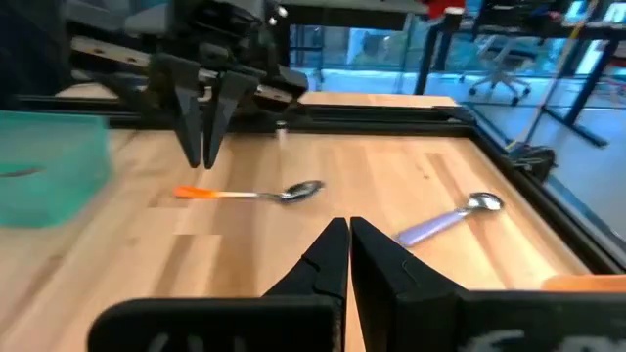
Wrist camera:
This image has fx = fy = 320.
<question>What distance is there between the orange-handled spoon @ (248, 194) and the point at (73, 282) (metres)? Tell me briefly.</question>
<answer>About 0.179 meters.</answer>
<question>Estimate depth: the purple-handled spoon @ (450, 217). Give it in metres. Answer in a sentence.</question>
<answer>I'd estimate 0.354 meters.</answer>
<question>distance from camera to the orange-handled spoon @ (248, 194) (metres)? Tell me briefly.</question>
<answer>0.373 meters from the camera.</answer>
